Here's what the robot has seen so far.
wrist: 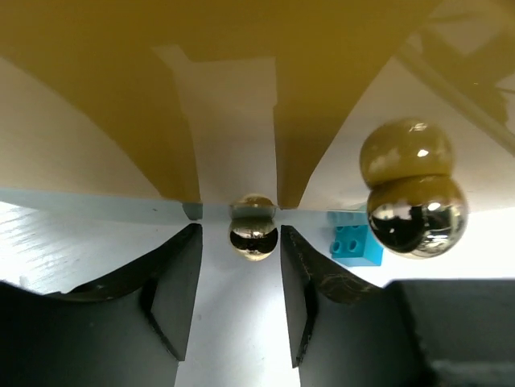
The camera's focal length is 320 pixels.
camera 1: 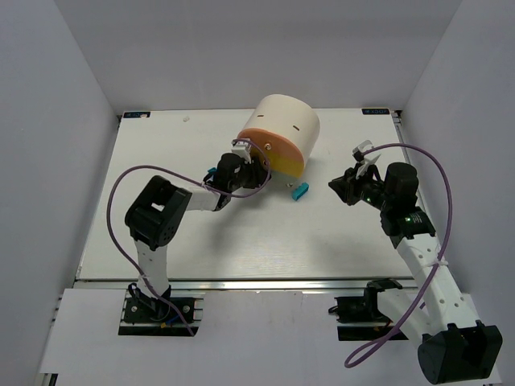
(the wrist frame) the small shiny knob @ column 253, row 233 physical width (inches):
0.8
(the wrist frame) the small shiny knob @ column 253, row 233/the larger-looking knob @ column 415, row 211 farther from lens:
small shiny knob
